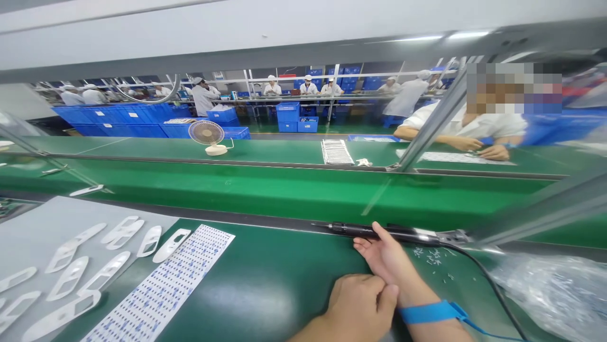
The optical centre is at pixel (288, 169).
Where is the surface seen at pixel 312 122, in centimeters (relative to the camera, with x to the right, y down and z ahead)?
(56.0, -146.6, 341.9)

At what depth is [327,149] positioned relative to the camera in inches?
30.48

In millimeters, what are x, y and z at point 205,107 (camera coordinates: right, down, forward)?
(-2072, -2057, 3658)

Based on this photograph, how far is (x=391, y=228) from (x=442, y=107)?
460mm

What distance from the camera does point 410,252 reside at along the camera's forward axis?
33.2cm

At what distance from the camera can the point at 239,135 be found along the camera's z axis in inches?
82.39

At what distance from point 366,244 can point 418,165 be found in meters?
0.590

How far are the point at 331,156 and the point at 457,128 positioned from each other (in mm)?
815

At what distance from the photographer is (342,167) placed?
2.064ft

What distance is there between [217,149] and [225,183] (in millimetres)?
366

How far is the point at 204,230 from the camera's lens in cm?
39.9

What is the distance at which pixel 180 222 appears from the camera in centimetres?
42.9

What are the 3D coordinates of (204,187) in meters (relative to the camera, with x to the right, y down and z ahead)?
(-0.324, 0.094, 0.568)

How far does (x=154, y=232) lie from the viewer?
40.4 cm

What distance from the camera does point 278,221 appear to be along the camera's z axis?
1.359 ft

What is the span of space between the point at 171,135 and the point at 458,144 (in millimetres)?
3241

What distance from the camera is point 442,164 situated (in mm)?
674
